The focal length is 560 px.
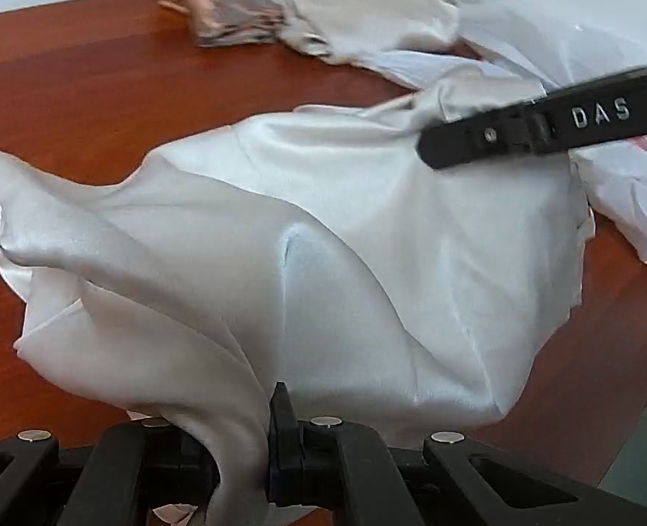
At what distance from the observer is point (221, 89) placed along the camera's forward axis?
47.4cm

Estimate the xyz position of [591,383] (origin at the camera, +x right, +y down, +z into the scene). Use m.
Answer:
(0.204, 0.089, 0.386)

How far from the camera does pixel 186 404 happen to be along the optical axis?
10.5 cm

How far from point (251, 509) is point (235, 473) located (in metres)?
0.01

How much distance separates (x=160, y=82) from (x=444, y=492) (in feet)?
1.46

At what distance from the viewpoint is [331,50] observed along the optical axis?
0.59m

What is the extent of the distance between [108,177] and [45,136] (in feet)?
0.21

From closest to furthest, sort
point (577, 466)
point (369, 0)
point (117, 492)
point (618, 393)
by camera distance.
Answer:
point (117, 492) → point (577, 466) → point (618, 393) → point (369, 0)

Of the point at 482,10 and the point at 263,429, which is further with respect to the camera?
the point at 482,10

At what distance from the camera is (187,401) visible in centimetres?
10.5

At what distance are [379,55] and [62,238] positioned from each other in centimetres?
57.3

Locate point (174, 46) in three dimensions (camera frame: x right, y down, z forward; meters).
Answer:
(-0.139, -0.209, 0.503)

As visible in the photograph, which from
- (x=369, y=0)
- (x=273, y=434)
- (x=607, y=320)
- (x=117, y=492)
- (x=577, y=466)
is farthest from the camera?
(x=369, y=0)

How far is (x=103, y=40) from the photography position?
1.551 feet

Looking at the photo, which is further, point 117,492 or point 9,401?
point 9,401

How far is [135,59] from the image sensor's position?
46.7 centimetres

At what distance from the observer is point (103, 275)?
0.11 meters

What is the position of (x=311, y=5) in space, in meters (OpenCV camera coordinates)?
(-0.007, -0.299, 0.612)

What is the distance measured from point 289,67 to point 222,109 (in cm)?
12.2

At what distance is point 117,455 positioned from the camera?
8.6 cm

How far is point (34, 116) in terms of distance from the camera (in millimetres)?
376

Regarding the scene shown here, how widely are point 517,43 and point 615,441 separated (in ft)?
1.98

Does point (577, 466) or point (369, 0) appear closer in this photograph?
point (577, 466)
